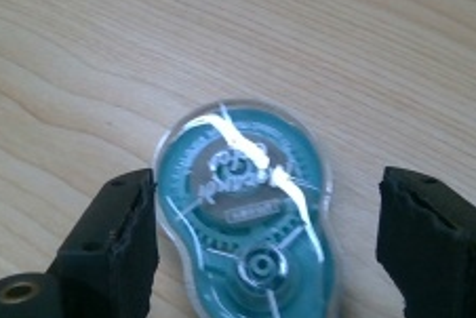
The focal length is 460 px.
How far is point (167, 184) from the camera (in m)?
0.133
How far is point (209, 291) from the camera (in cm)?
12.0
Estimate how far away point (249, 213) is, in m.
0.123
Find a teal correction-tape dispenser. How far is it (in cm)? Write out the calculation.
Pixel: (241, 167)
Opposite edges: (184, 268), (333, 255)
Span in pixels = sqrt((333 - 184)^2 + (268 - 255)^2) = 150 px
Physical span ≈ 4.0 cm
Depth = focal length * physical span / span in pixels = 460 * 4.0 / 150 = 12.3 cm
